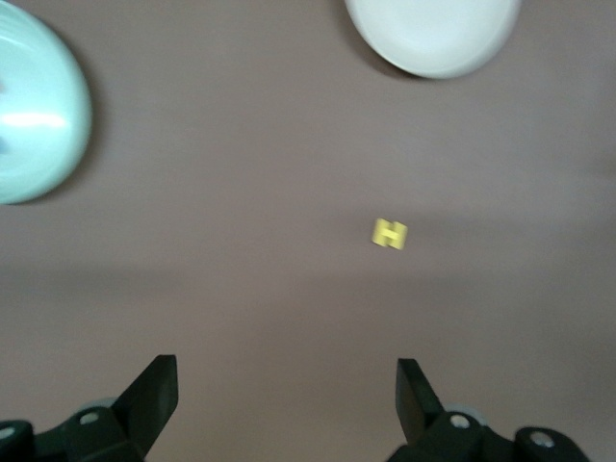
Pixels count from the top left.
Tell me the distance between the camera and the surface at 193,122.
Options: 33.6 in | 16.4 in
16.4 in
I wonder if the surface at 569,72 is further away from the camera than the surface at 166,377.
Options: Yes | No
Yes
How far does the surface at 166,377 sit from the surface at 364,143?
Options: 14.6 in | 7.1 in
14.6 in
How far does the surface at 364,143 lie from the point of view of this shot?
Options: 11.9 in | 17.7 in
17.7 in
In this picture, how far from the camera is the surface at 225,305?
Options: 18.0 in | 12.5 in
18.0 in
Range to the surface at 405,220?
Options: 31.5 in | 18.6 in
18.6 in
